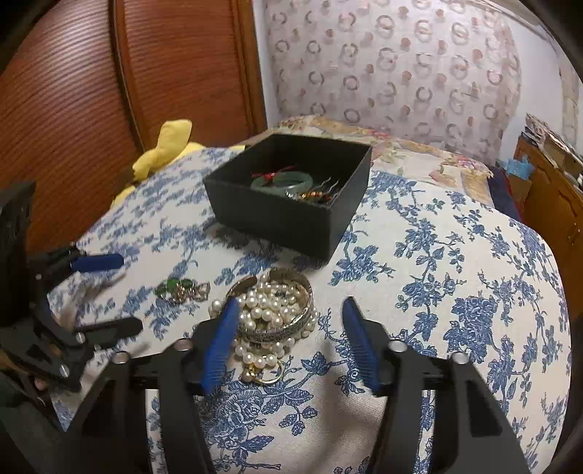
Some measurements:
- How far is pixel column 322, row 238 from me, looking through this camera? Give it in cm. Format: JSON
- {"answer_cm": 16.7}
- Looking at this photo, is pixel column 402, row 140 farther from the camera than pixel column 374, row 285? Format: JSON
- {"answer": true}
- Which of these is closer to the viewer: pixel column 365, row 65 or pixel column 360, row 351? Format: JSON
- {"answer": "pixel column 360, row 351"}
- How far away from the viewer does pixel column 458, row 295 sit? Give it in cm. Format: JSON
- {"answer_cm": 14.5}
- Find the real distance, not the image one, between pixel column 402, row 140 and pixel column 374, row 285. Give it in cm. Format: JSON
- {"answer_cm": 128.7}
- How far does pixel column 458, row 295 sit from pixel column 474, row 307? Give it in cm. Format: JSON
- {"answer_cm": 1.9}
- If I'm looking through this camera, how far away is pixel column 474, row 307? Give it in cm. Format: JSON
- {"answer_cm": 13.4}
